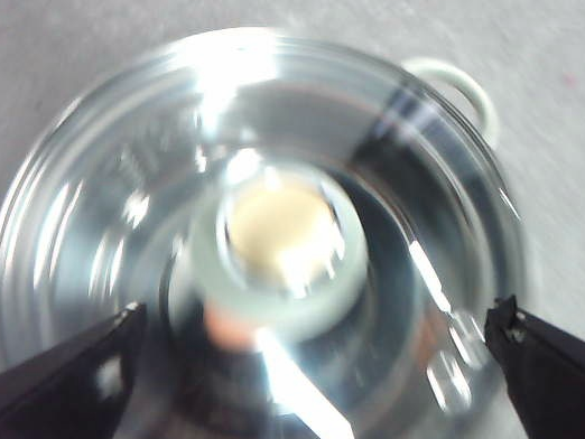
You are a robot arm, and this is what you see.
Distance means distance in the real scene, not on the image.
Prompt: The point at (465, 143) to the point at (249, 236), how far? A rough figure will do. Write numbers in words.
Response: fourteen centimetres

Prompt: The point at (228, 226) to the point at (133, 3), how far? A rough figure will do. Write numbers in words.
Response: thirty-two centimetres

Prompt: The point at (550, 386) to the point at (271, 254), how far? A rough figure will do. Write numbers in words.
Response: ten centimetres

Prompt: How far off is the point at (133, 3) from whoever took this picture? A rough figure will do. Write numbers in words.
Response: forty-two centimetres

Prompt: What's farther from the viewpoint: the point at (228, 226) or the point at (465, 143)?
Response: the point at (465, 143)

Prompt: How far into the scene is the point at (249, 236), counting from the camera? A rough figure will do. Write numbers in words.
Response: eighteen centimetres

Prompt: What's the distance to the point at (195, 65) from the camera position? A rough figure will do. Write numbers in words.
Response: twenty-six centimetres

